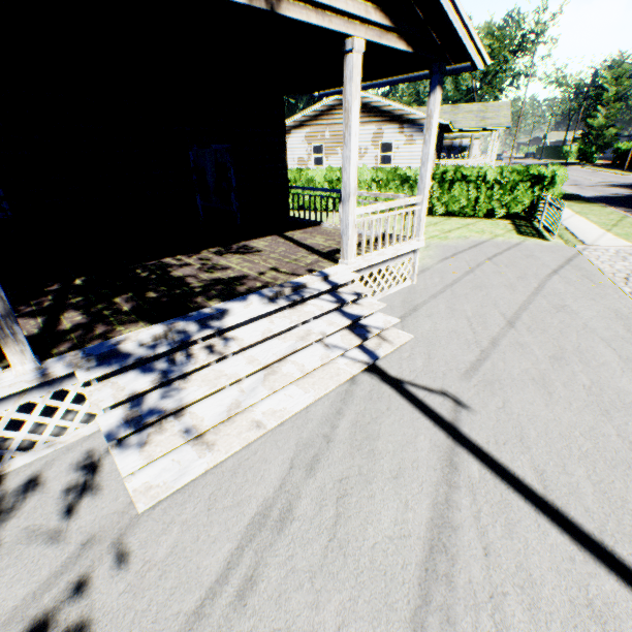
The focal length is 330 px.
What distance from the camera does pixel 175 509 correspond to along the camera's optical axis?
3.14 meters

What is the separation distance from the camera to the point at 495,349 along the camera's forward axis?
18.3ft

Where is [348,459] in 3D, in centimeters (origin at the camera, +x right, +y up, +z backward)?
(36, -159, -364)

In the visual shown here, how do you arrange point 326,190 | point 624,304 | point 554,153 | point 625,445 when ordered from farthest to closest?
point 554,153 > point 326,190 > point 624,304 > point 625,445

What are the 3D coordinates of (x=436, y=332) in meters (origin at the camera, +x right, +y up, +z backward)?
(2.23, -0.31, -6.16)

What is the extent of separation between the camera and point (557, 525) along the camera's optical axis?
297cm

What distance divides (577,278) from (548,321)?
3.19 metres

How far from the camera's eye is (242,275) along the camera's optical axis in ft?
20.4

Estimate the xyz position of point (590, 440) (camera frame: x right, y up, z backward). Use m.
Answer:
(3.15, -1.44, -3.83)

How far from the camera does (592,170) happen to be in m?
43.3

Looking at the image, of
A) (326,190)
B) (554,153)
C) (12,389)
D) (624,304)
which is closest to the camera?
(12,389)

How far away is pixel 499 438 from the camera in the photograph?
387 cm

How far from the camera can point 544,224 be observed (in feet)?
42.8

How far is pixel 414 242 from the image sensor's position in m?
7.84

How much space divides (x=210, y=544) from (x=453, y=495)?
232cm

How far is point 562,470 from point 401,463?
166 centimetres

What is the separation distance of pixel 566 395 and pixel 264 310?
4.33 m

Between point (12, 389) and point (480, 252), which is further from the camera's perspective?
point (480, 252)

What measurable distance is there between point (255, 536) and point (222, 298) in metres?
3.33

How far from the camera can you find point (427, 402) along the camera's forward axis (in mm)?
4446

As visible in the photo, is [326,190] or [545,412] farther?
[326,190]

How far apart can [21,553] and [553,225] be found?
1542 cm

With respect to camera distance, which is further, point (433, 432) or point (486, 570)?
point (433, 432)
